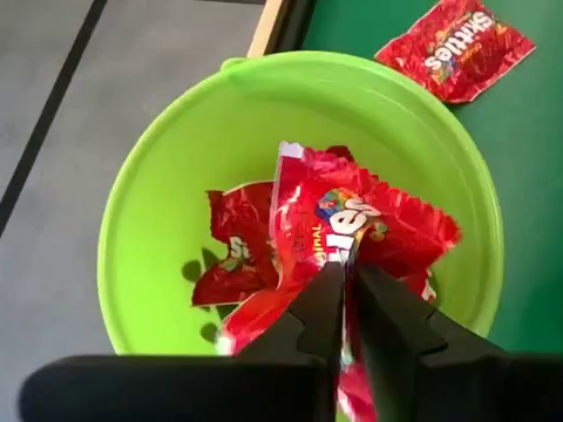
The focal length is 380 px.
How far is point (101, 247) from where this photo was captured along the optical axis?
5.95 inches

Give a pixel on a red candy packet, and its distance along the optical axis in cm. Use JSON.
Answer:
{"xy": [344, 217], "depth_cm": 11.1}

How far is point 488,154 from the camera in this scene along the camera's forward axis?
232 mm

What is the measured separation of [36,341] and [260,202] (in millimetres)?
1436

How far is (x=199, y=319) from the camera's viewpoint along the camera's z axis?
0.604 ft

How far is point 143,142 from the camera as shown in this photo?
0.16 metres

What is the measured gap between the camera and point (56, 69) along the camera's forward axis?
164.1 centimetres

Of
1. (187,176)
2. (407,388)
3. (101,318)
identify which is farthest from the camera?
(101,318)

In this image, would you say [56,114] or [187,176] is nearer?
[187,176]

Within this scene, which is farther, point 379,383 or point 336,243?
point 336,243

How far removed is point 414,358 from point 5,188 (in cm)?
183.1

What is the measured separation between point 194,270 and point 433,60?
20.7 centimetres

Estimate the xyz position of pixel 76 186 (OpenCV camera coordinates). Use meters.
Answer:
(-0.735, -0.087, 1.443)

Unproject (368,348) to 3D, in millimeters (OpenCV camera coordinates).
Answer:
(20, 32, 86)

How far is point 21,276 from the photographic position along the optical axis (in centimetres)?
140.6

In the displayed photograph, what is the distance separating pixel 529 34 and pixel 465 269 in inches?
8.30

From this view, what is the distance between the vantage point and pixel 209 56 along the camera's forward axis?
4.680ft

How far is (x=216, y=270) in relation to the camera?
0.20 metres
